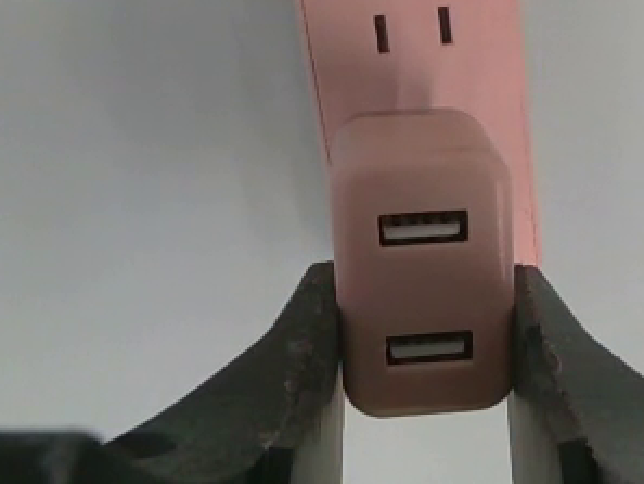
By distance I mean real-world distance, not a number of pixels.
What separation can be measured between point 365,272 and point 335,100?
0.059m

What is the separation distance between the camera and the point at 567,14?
19.2 cm

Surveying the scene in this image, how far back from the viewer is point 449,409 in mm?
129

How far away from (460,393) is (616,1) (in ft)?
0.372

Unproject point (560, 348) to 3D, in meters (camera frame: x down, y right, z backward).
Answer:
(0.013, 0.029, -0.101)

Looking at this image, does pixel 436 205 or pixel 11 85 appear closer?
pixel 436 205

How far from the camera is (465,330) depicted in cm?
12.5

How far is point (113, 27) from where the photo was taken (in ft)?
0.627

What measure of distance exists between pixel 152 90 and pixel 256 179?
0.031 meters

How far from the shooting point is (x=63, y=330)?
0.219 m

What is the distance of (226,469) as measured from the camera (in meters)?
0.067

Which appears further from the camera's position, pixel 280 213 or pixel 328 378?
pixel 280 213

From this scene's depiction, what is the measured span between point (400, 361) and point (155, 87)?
100 millimetres

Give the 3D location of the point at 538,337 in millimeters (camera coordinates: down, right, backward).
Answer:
(12, 27, -106)

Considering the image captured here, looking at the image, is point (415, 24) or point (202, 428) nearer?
point (202, 428)

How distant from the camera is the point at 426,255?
0.122m

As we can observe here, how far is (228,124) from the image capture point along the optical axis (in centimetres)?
20.0

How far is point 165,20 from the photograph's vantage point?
19.1 centimetres

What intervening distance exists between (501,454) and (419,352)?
125 millimetres

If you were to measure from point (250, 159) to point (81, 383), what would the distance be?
2.84 inches

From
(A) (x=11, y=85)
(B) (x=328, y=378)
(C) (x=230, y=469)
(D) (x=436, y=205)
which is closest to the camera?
(C) (x=230, y=469)

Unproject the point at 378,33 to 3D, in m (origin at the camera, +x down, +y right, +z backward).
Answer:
(-0.042, 0.011, -0.168)

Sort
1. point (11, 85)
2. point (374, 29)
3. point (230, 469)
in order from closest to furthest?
1. point (230, 469)
2. point (374, 29)
3. point (11, 85)
